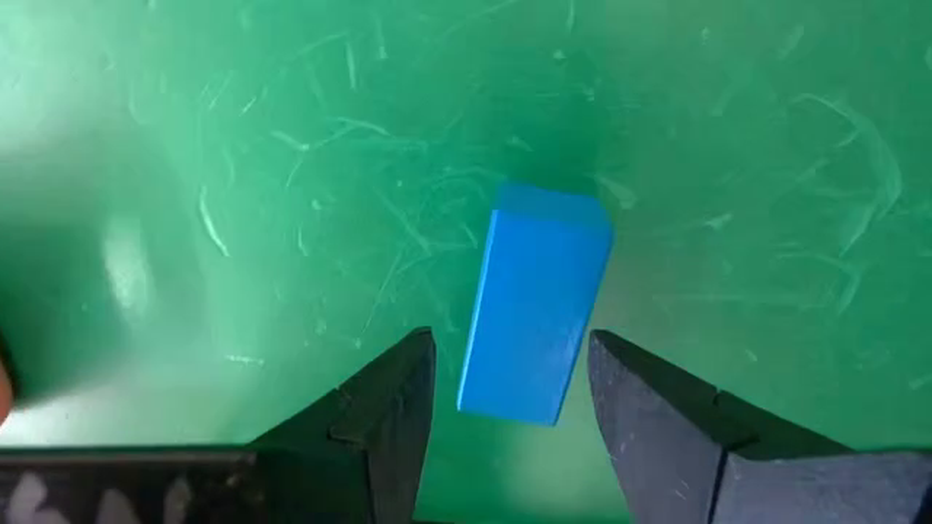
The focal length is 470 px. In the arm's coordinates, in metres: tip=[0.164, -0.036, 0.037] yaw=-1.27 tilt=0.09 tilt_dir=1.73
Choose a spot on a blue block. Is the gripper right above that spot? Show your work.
Blue block: at (548, 242)
Spot straight below the gripper: (514, 332)
Gap right in the image ≈ 0.007 m
Gap up in the image ≈ 0.024 m
Image right, in the arm's axes = (cos(yaw), sin(yaw)) = (cos(-1.27), sin(-1.27)) = (0.296, -0.955)
Image up, in the arm's axes = (-sin(yaw), cos(yaw)) = (0.955, 0.296)
Move = gap right × image right + gap up × image up = 0.007 × (0.296, -0.955) + 0.024 × (0.955, 0.296) = (0.025, 0.000) m
Goal = tip + move = (0.164, -0.036) + (0.025, 0.000) = (0.189, -0.036) m
Distance to move = √(0.025² + 0.000²) = 0.025 m
Lined up (within 0.02 m)? 0.025 ≥ 0.02, so no
